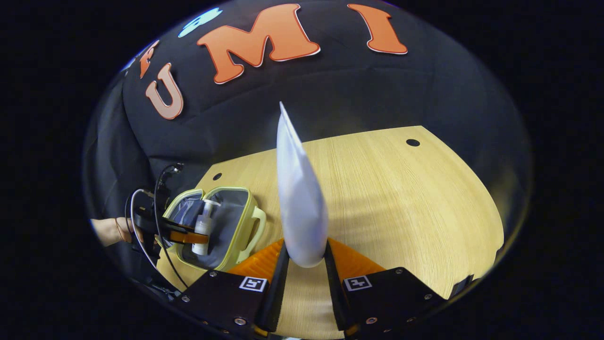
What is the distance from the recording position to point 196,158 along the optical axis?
0.659m

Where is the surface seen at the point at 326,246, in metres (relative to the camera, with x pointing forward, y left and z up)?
(0.131, -0.023, -0.079)

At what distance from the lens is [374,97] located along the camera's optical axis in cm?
43.1

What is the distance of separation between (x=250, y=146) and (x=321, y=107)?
349mm

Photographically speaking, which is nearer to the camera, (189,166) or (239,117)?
(239,117)

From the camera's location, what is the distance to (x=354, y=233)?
29.3 cm

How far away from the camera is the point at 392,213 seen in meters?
0.297

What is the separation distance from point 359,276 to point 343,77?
1.754ft

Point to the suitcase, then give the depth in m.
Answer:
[236, 236], 0.282 m

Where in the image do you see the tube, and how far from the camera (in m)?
[299, 199], 0.102 m

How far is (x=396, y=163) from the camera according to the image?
1.337 feet

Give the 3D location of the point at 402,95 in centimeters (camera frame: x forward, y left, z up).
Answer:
(40.4, -37.4, 33.3)

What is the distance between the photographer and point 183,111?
0.431m

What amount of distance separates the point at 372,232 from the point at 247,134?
57.2 cm

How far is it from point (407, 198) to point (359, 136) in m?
0.351

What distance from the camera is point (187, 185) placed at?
2.432 feet

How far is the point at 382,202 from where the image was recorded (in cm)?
33.0

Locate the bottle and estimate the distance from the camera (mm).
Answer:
(202, 226), 327 mm

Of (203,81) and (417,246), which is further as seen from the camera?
(203,81)

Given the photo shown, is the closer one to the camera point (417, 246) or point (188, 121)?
point (417, 246)

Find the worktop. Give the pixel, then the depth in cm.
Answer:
(401, 208), 29.8 cm
